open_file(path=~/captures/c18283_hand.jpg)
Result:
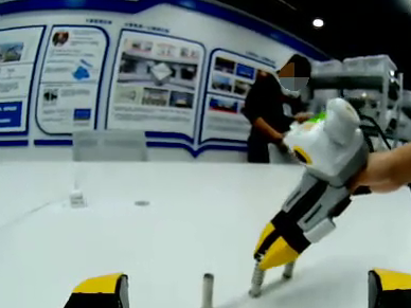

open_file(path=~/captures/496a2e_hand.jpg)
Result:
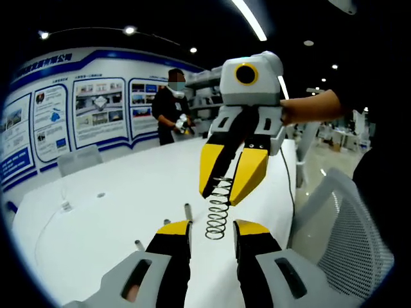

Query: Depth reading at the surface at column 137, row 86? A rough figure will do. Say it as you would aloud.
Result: One hundred ninety-three centimetres.
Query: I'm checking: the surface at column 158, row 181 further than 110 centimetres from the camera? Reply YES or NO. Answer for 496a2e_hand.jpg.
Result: NO.
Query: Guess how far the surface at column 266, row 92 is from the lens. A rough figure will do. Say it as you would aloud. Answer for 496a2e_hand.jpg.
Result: Fourteen centimetres.
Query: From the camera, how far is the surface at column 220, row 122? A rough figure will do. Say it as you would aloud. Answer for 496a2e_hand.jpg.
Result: Fifteen centimetres.
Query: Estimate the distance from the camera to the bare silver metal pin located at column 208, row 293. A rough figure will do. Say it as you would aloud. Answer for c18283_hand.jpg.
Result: Twenty-one centimetres.
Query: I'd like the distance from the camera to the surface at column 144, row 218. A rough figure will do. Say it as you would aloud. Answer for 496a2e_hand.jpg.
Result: Thirty-one centimetres.
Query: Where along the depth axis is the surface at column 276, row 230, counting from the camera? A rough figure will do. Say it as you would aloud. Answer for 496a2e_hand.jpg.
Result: Twenty-five centimetres.
